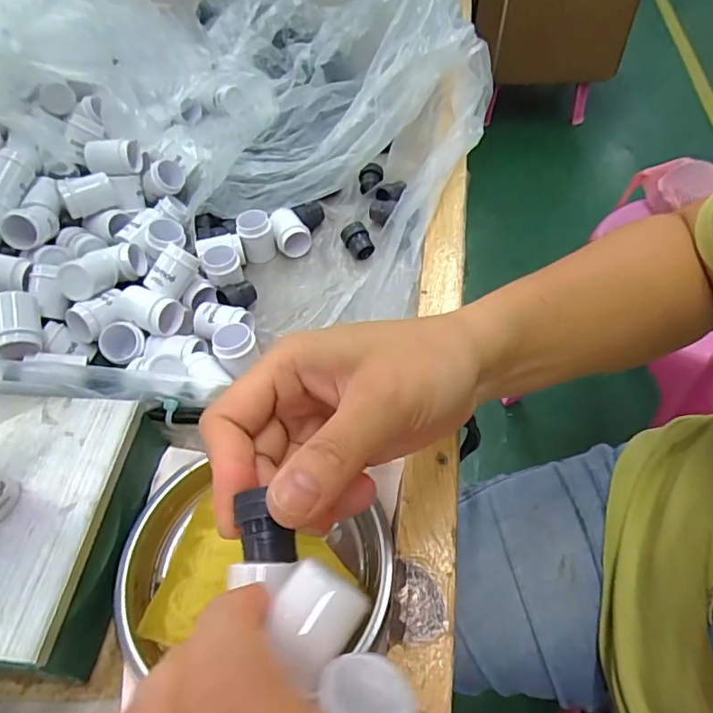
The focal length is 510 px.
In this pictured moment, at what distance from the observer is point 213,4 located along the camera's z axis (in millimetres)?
597

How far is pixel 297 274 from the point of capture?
0.40 meters

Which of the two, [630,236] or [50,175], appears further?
[50,175]

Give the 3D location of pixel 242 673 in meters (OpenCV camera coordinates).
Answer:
(-0.023, 0.063, 0.102)

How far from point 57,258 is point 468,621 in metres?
0.38

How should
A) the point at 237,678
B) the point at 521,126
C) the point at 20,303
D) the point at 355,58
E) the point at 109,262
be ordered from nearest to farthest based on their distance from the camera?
the point at 237,678 < the point at 20,303 < the point at 109,262 < the point at 355,58 < the point at 521,126

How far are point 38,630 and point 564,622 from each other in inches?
12.05

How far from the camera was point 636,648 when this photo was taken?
293mm

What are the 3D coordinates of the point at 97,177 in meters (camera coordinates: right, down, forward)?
(-0.189, -0.131, 0.371)

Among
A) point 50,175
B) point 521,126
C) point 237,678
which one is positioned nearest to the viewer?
point 237,678

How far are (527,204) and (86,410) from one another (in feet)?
4.37

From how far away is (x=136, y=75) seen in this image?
0.44 metres

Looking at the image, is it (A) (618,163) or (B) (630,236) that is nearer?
(B) (630,236)

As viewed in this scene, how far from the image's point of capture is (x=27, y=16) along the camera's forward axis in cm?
34.9

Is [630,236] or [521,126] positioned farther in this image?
[521,126]

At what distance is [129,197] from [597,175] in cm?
145.9

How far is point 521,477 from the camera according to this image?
0.41 meters

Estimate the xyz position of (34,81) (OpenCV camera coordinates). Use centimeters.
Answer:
(-24.6, -21.0, 38.7)

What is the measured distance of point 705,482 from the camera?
300 mm

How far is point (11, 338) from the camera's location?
0.30m

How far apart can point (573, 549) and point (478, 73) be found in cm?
39.9

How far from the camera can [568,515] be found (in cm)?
36.3

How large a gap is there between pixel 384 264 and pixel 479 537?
20.9 centimetres
